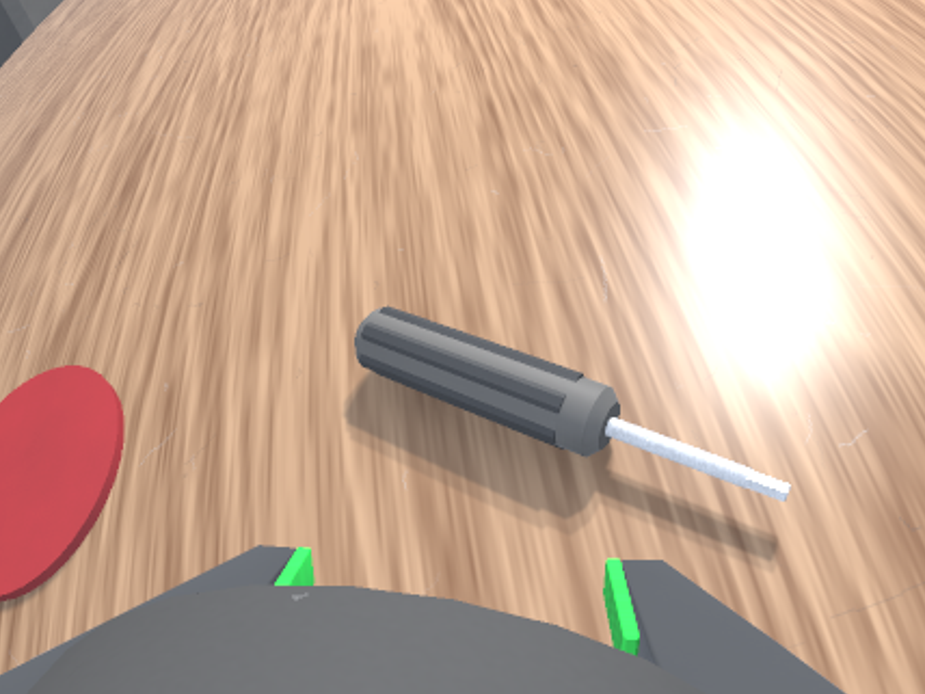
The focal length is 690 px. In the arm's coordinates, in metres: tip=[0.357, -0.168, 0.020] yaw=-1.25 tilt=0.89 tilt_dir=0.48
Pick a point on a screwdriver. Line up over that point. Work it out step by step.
Screwdriver: at (524, 392)
Where the gripper would land, going straight down: (506, 640)
Offset right in the image ≈ 0.006 m
Offset up in the image ≈ 0.055 m
Image right, in the arm's axes = (cos(yaw), sin(yaw)) = (cos(-1.25), sin(-1.25)) = (0.315, -0.949)
Image up, in the arm's axes = (-sin(yaw), cos(yaw)) = (0.949, 0.315)
Move = offset right × image right + offset up × image up = 0.006 × (0.315, -0.949) + 0.055 × (0.949, 0.315) = (0.054, 0.012) m
Target = tip + move = (0.357, -0.168) + (0.054, 0.012) = (0.411, -0.156) m
Distance to move = √(0.054² + 0.012²) = 0.055 m
Lined up already (within 0.02 m)? 0.055 ≥ 0.02, so no
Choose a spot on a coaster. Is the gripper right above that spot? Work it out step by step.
Coaster: at (31, 483)
Where the gripper would land, going straight down: (506, 640)
Offset right in the image ≈ -0.170 m
Offset up in the image ≈ 0.044 m
Image right, in the arm's axes = (cos(yaw), sin(yaw)) = (cos(-1.25), sin(-1.25)) = (0.315, -0.949)
Image up, in the arm's axes = (-sin(yaw), cos(yaw)) = (0.949, 0.315)
Move = offset right × image right + offset up × image up = -0.170 × (0.315, -0.949) + 0.044 × (0.949, 0.315) = (-0.012, 0.175) m
Target = tip + move = (0.357, -0.168) + (-0.012, 0.175) = (0.345, 0.007) m
Distance to move = √((-0.012)² + 0.175²) = 0.175 m
Lined up (within 0.02 m)? 0.175 ≥ 0.02, so no
